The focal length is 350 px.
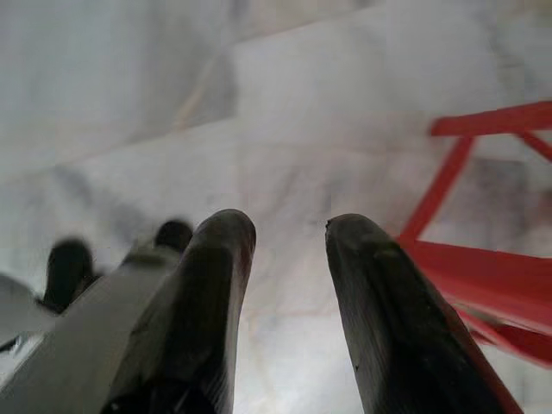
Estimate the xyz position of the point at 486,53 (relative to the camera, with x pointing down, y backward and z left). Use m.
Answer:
(-0.380, -0.862, -0.537)

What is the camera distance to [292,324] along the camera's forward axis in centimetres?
66.0

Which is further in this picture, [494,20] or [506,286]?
[494,20]

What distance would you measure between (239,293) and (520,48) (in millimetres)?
1094

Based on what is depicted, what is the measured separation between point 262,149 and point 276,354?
15.23 inches

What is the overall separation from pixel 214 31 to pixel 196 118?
0.537 feet

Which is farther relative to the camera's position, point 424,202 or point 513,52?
point 513,52

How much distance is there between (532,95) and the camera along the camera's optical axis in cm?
86.5

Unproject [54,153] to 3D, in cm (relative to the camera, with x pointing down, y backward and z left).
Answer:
(-8.9, -60.5, 38.2)

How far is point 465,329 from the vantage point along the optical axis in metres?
0.06

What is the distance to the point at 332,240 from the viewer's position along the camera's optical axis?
0.307ft

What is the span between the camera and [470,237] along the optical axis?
2.596ft

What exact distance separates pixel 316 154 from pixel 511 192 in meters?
0.52

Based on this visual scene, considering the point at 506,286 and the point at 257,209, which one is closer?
the point at 506,286

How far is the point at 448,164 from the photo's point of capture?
0.62m

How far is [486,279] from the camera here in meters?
0.38

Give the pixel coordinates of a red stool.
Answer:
[483, 260]

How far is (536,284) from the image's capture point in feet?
1.10
